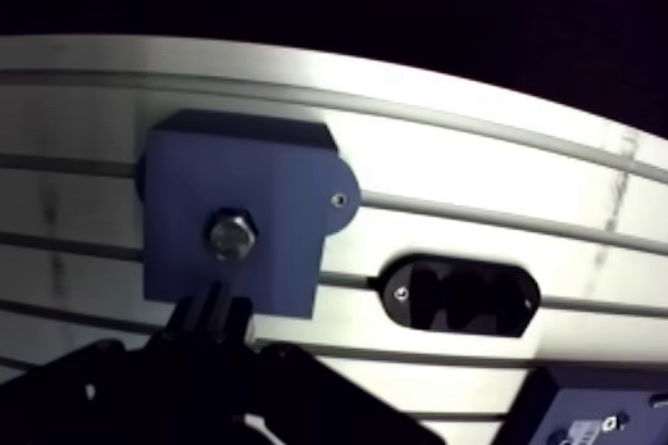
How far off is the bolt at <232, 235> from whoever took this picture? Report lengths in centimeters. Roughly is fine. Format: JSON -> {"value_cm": 19}
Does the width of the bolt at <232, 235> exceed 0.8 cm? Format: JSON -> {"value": true}
